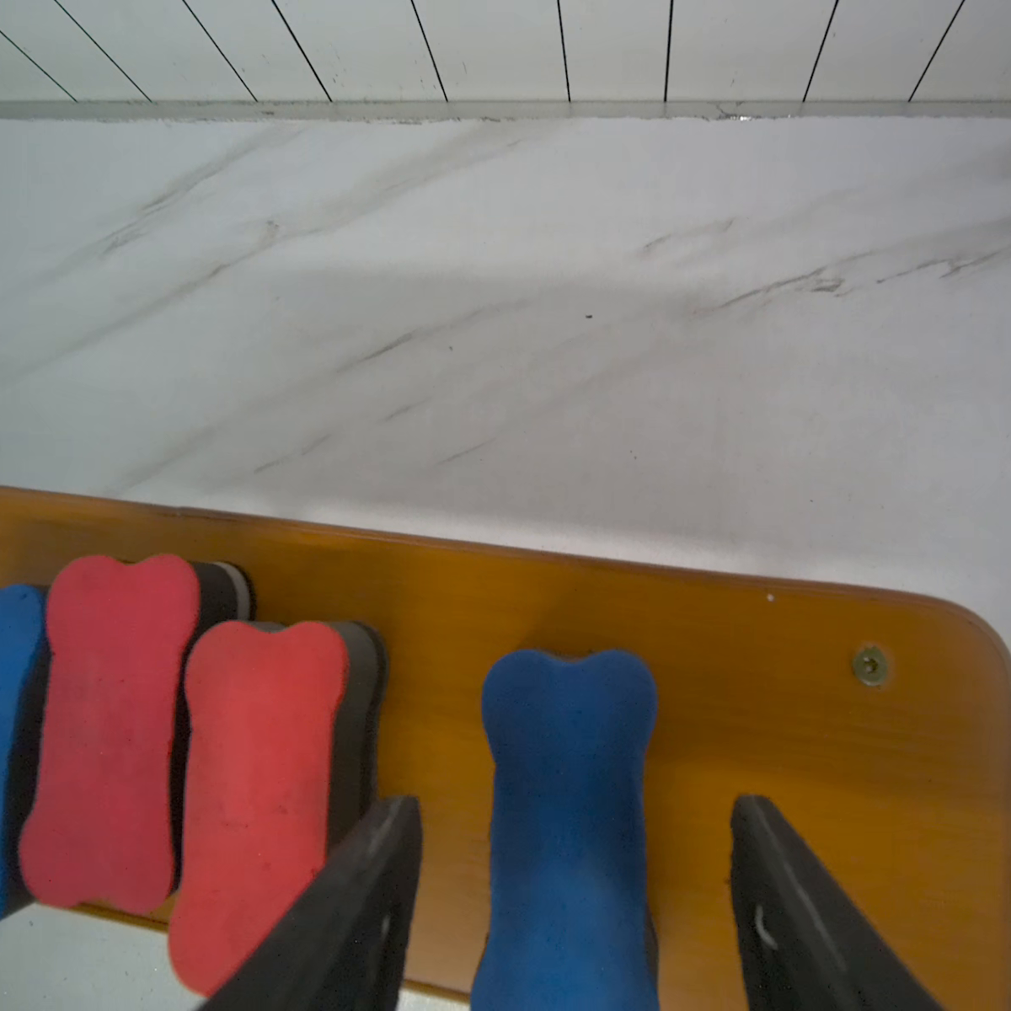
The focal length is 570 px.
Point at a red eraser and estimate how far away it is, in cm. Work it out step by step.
Position in the image: (266, 682)
Edges: (184, 803), (326, 812)
Apparent size = √((326 − 184)² + (812 − 803)²) = 142 px
Real size ≈ 3.1 cm
Distance from the camera = focal length × real size / apparent size = 570 × 3.1 / 142 = 12.4 cm
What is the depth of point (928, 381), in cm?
28.4
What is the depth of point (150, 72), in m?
0.359
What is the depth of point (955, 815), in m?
0.123
